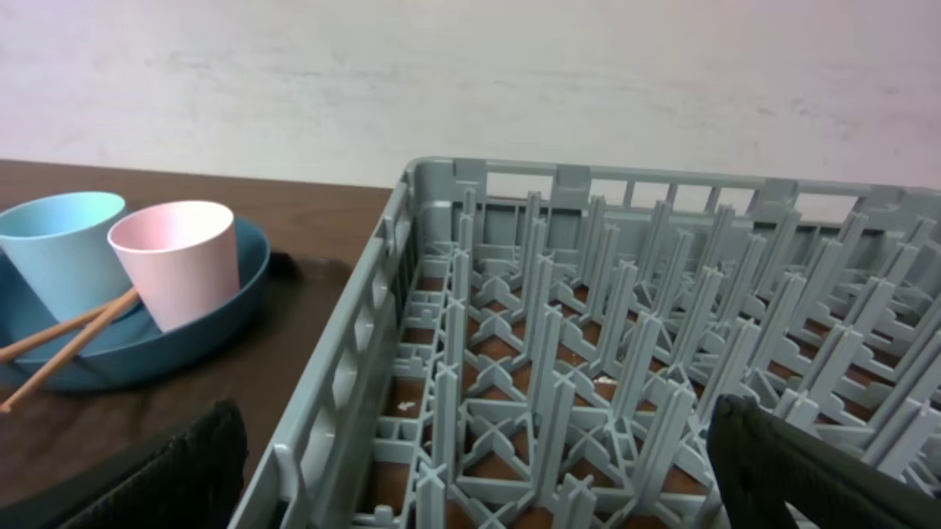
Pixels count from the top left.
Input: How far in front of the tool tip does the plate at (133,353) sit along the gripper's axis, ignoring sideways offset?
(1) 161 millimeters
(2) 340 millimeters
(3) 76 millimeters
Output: 1
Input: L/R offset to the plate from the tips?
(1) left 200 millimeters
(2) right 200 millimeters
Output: 1
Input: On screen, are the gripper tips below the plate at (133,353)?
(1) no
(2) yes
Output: 2
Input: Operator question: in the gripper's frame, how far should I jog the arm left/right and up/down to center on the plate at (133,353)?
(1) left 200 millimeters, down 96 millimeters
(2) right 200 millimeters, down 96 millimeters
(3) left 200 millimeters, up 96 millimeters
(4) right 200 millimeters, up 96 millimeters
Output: 1
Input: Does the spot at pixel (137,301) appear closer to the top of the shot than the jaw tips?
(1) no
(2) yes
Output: 2
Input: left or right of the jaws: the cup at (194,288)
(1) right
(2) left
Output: 2
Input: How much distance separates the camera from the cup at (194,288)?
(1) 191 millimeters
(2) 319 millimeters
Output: 2
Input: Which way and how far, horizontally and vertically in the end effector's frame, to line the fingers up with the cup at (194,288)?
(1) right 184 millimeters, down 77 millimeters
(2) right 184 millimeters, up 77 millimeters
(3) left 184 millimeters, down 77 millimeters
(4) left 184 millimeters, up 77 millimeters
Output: 3
